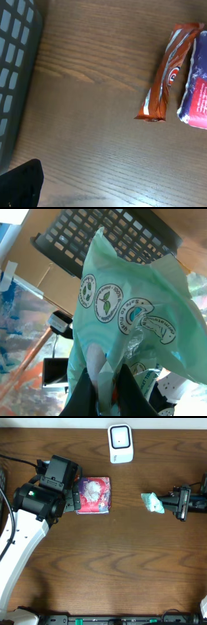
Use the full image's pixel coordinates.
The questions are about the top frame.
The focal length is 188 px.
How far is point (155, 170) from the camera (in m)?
0.303
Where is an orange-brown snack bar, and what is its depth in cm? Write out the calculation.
Pixel: (169, 72)
Edges: (148, 121), (191, 23)
Span in pixels = √((191 − 148)² + (121 − 23)²) = 107 px
True span ≈ 17.3 cm
Depth = focal length × true span ÷ span in pixels = 188 × 17.3 ÷ 107 = 30.4 cm
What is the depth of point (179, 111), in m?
0.267
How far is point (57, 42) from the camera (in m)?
0.344
